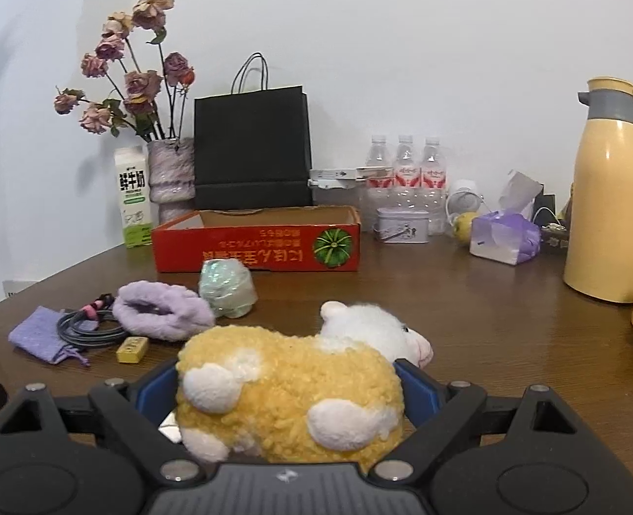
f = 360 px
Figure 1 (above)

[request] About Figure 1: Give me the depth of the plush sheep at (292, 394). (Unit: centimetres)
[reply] 11.1
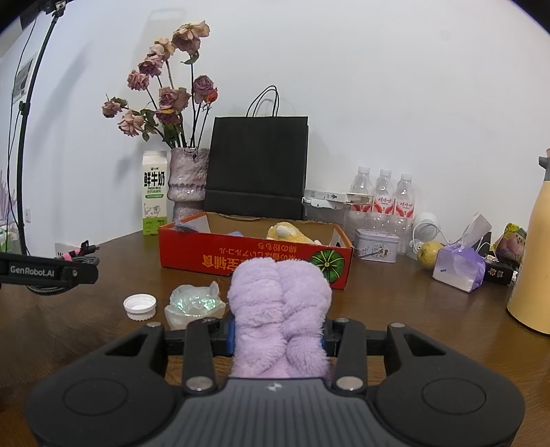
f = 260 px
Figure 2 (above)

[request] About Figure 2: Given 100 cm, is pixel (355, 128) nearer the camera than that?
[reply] Yep
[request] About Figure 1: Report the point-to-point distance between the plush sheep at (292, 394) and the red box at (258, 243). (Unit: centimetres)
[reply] 44.6
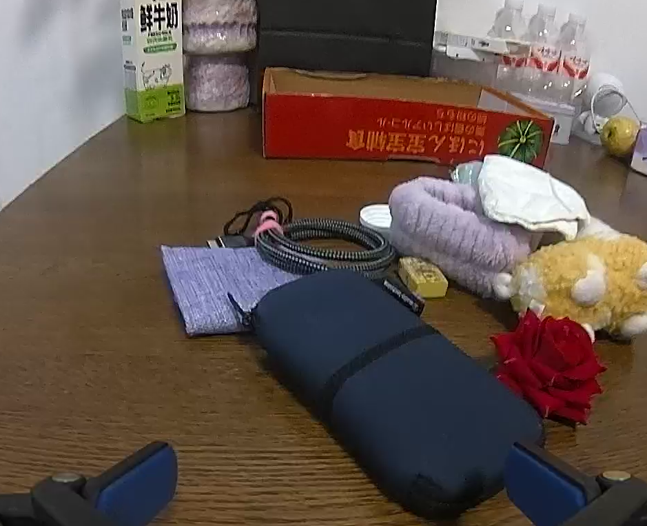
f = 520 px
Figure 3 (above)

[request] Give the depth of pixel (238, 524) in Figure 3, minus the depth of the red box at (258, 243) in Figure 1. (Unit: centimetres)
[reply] -37.6
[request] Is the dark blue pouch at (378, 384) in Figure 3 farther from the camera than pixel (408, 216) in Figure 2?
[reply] Nope
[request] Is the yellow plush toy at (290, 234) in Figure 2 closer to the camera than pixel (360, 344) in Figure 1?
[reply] Nope
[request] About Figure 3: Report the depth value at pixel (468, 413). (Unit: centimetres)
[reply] 19.1
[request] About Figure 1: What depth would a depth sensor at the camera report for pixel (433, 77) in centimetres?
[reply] 77.4
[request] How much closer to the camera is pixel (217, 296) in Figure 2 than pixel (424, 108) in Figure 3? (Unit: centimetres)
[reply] 29.4
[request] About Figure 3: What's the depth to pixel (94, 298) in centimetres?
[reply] 29.7
